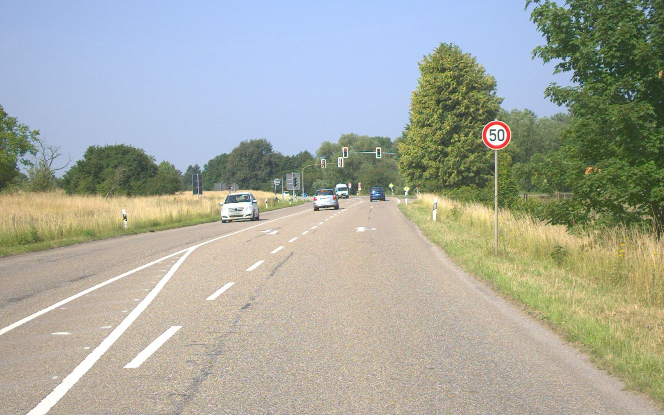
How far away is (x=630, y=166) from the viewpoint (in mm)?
22210

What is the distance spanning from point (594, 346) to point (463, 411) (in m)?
3.24

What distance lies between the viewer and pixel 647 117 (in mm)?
21952

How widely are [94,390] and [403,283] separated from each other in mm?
10412

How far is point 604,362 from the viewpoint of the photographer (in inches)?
406

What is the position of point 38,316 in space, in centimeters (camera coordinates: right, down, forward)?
(-351, 136, 1424)

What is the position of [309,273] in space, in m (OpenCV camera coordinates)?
(-0.37, 1.27, 21.50)

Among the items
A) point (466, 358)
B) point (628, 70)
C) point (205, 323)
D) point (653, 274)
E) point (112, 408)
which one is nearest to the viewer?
point (112, 408)

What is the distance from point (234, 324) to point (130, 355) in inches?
100

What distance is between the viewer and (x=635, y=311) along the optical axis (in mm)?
14608

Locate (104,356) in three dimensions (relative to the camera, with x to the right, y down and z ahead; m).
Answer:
(-2.06, 1.39, 10.81)

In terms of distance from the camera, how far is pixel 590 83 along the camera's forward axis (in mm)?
24953

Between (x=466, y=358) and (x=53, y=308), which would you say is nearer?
(x=466, y=358)

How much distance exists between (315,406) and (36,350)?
3898 millimetres

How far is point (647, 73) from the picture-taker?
74.4 feet

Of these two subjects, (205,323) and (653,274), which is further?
(653,274)

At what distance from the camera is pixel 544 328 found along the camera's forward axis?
13.0 m

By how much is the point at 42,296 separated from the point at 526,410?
1046 cm

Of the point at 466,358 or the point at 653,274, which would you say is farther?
the point at 653,274

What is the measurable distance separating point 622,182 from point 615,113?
4.55 ft

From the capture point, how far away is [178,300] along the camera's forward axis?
642 inches

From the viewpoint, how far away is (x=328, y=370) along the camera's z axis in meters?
9.97

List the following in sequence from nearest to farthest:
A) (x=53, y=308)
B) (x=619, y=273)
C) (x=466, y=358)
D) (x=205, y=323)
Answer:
(x=466, y=358) → (x=205, y=323) → (x=53, y=308) → (x=619, y=273)
